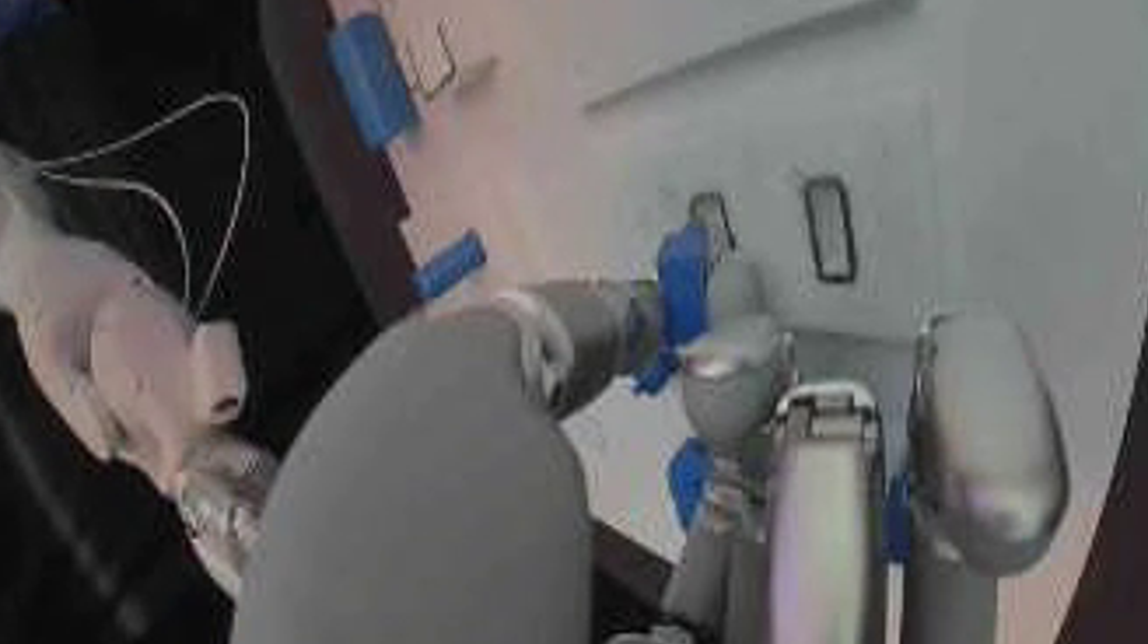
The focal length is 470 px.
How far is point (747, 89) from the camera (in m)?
0.11
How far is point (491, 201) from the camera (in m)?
0.23
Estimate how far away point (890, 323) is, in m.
0.11
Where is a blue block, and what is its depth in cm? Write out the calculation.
Location: (365, 61)
Opposite edges: (350, 21), (393, 139)
Size in pixels = sqrt((393 - 350)^2 + (139 - 21)^2) = 126 px
True size ≈ 6.1 cm
Distance = focal length * true size / size in pixels = 470 * 6.1 / 126 = 22.8 cm
